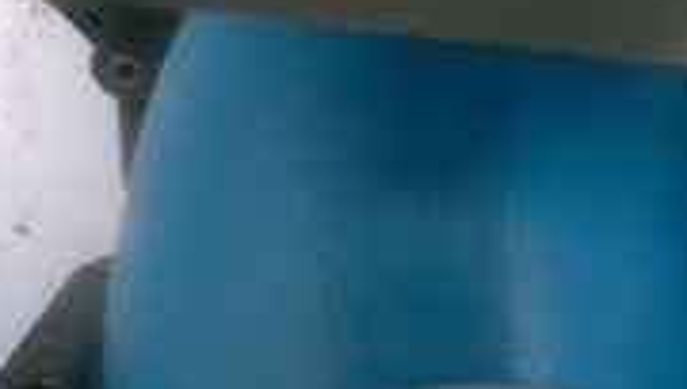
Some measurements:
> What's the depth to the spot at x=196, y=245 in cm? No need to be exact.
7
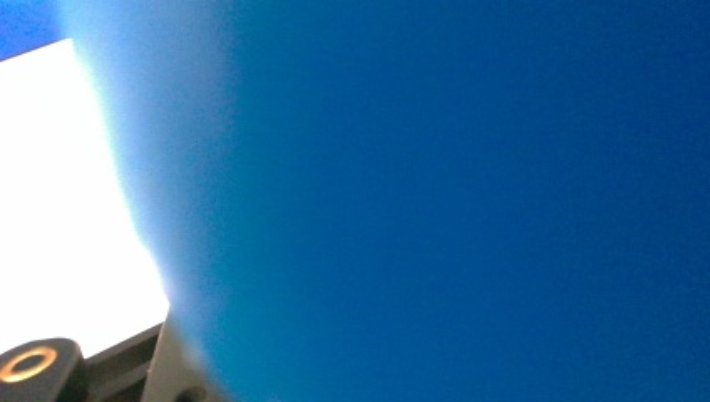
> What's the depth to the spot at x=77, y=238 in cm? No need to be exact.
18
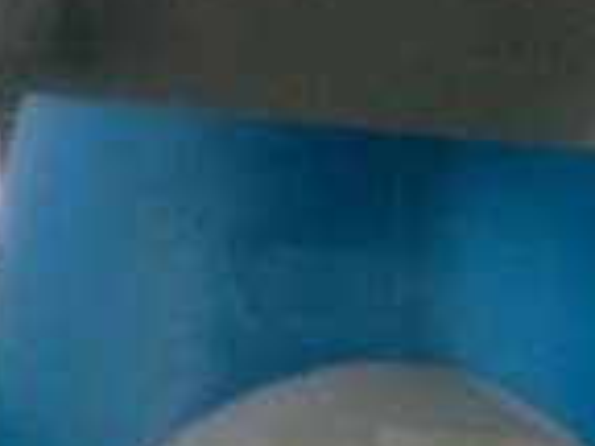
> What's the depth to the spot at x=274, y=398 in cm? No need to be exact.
7
